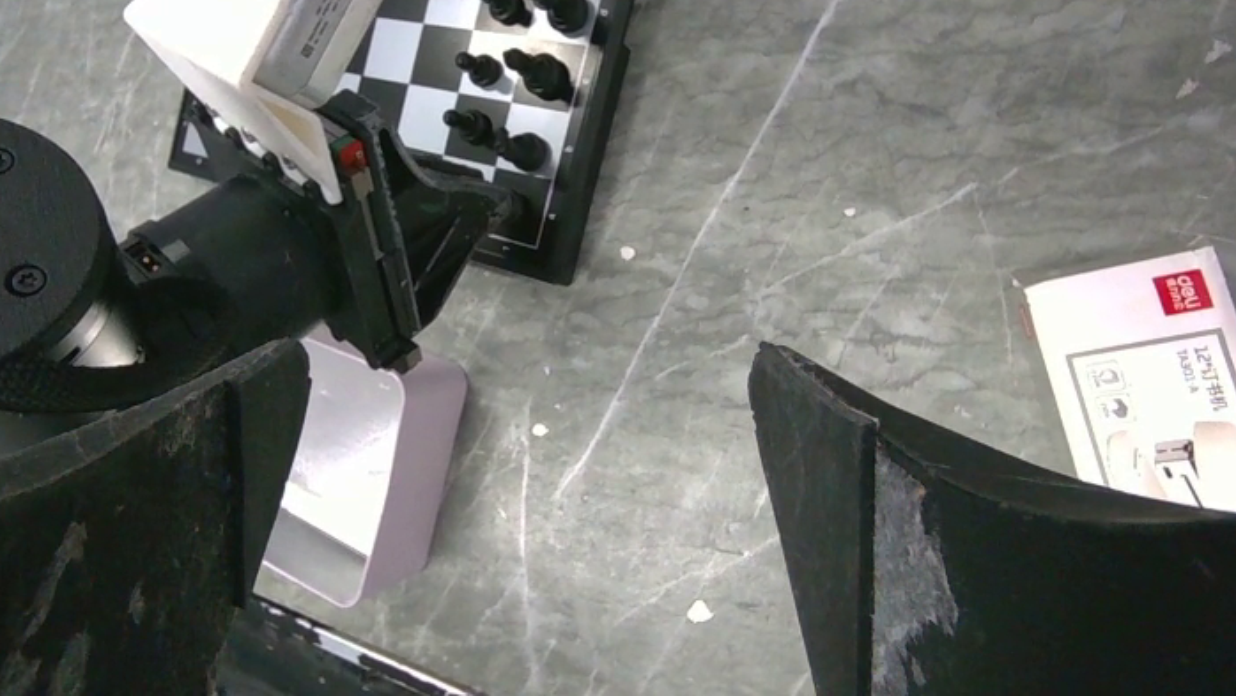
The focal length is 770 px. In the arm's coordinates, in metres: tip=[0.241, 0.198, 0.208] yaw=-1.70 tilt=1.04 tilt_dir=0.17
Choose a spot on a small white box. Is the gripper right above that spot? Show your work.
Small white box: pixel (1171, 431)
Spot straight below the gripper: (758, 351)
Gap right in the image ≈ 0.133 m
Gap up in the image ≈ -0.023 m
Image right, in the arm's axes = (cos(yaw), sin(yaw)) = (cos(-1.70), sin(-1.70)) = (-0.129, -0.992)
Image up, in the arm's axes = (-sin(yaw), cos(yaw)) = (0.992, -0.129)
Move = gap right × image right + gap up × image up = 0.133 × (-0.129, -0.992) + (-0.023) × (0.992, -0.129) = (-0.040, -0.129) m
New position = tip + move = (0.241, 0.198) + (-0.040, -0.129) = (0.201, 0.069) m
Length of the move = √((-0.040)² + (-0.129)²) = 0.135 m
Lined up (within 0.02 m)? 0.135 ≥ 0.02, so no
